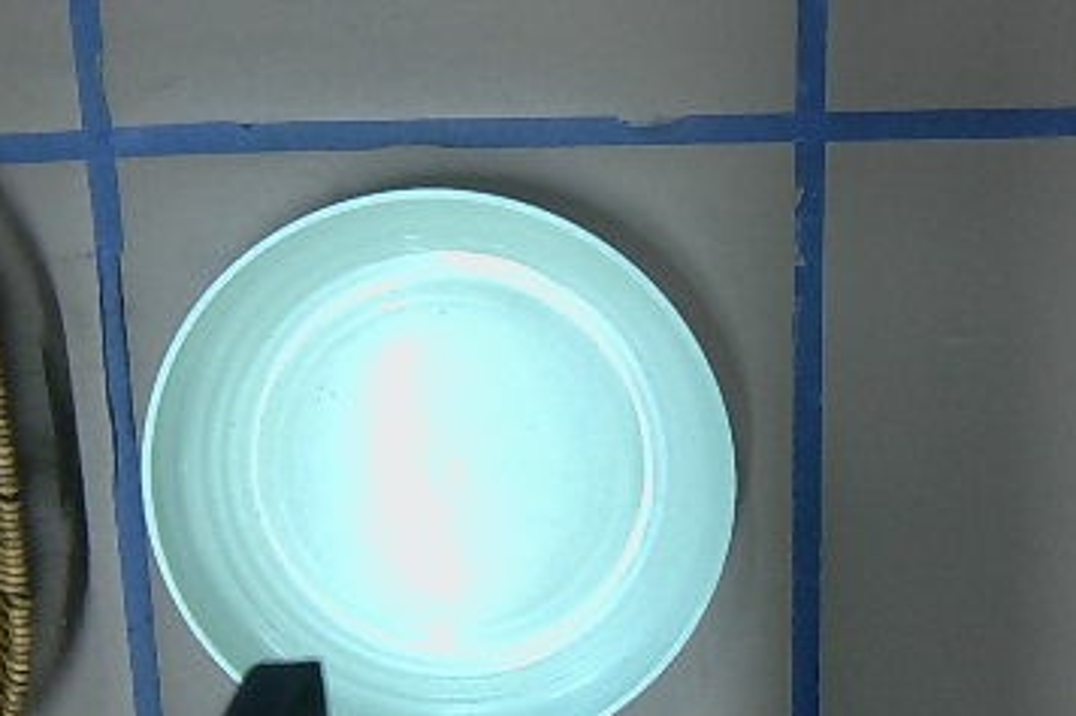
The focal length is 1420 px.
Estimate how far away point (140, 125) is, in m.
0.47
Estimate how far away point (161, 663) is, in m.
0.51
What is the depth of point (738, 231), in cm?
47.5
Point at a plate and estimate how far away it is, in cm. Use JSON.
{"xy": [436, 466], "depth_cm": 48.6}
